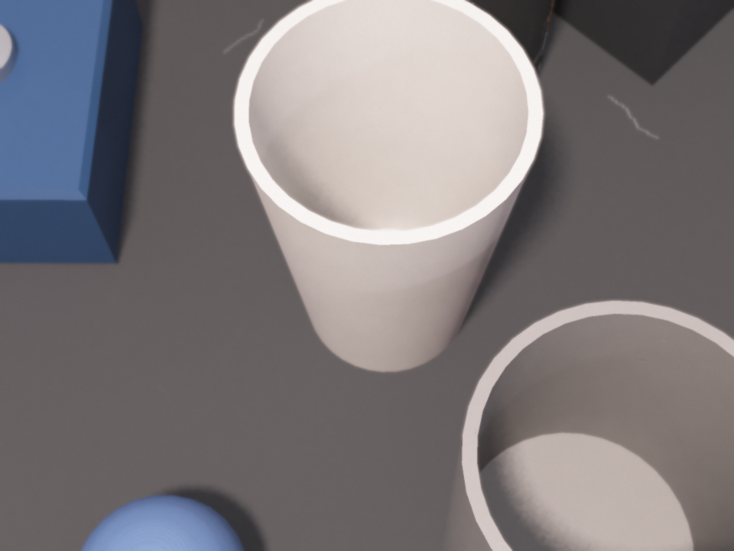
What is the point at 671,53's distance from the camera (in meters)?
0.368

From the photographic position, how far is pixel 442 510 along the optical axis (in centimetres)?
31.9

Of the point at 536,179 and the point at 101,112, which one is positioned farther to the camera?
the point at 536,179

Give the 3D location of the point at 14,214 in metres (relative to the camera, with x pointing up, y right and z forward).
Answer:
(0.017, -0.096, 0.323)

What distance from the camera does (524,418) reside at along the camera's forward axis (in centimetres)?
30.3

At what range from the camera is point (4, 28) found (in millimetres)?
331

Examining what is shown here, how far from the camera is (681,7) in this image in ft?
1.120

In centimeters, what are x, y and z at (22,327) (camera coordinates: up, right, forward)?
(-1.5, -10.0, 34.4)

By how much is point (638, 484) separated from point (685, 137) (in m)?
0.114

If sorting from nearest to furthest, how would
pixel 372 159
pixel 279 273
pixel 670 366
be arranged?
1. pixel 670 366
2. pixel 372 159
3. pixel 279 273

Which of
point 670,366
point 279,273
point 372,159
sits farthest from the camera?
point 279,273

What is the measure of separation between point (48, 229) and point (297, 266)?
0.088m

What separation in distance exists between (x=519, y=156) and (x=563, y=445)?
104mm

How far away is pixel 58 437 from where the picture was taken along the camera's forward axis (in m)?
0.329

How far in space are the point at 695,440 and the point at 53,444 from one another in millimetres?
172

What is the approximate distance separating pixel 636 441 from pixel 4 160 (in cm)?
18.5

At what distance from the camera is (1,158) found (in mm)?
318

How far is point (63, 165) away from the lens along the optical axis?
317 mm

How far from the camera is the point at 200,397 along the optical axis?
1.096 ft

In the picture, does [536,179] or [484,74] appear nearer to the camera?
[484,74]

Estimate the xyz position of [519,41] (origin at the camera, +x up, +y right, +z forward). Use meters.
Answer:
(0.066, 0.043, 0.335)

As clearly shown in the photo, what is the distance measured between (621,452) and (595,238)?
0.221 ft
